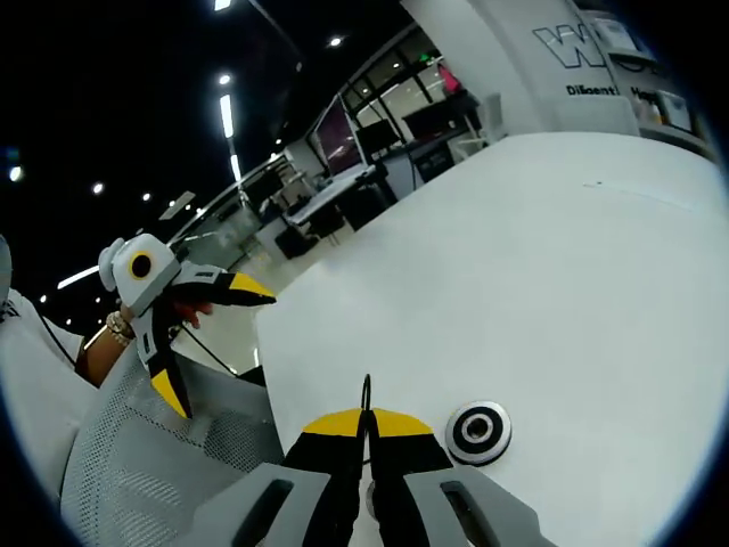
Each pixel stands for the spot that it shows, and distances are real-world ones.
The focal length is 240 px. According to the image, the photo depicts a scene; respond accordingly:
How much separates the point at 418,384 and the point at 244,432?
198mm

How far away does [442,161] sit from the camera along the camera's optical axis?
185.6cm

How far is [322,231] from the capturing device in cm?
346.0

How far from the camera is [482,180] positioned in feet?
1.51

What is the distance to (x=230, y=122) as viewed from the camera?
2202 millimetres

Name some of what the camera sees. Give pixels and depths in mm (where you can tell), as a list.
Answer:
- wheel (477, 431): 114 mm
- ring (365, 393)

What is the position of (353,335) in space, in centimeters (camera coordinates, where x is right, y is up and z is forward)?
(-1.6, -5.4, 27.7)

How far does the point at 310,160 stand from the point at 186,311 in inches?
209.29

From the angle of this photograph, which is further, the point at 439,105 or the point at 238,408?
the point at 439,105

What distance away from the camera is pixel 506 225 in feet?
0.95

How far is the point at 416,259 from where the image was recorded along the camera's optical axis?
33.8cm

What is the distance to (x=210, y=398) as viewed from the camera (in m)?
0.21

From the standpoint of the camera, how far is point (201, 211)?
4091 millimetres

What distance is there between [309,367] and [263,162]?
576.4 centimetres

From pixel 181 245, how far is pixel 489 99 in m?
5.79

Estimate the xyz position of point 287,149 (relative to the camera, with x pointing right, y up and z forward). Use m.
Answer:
(-1.730, 3.011, 4.367)

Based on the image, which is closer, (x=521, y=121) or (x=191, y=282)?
(x=191, y=282)

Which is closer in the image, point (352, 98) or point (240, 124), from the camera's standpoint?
point (240, 124)
